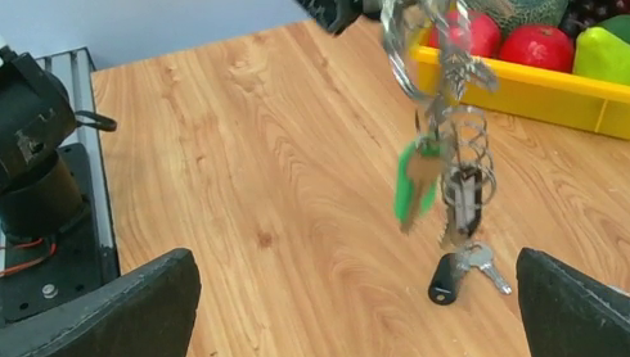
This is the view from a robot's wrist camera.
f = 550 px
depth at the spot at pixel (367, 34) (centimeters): 69.5
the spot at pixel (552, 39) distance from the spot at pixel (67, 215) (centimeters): 46.3
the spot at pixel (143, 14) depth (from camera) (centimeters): 71.3
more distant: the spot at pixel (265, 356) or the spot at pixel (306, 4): spot at pixel (265, 356)
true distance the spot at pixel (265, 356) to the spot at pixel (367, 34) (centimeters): 44.9
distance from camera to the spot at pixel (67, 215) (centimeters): 47.0
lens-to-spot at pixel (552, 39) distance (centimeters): 51.5
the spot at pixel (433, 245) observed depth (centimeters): 43.6
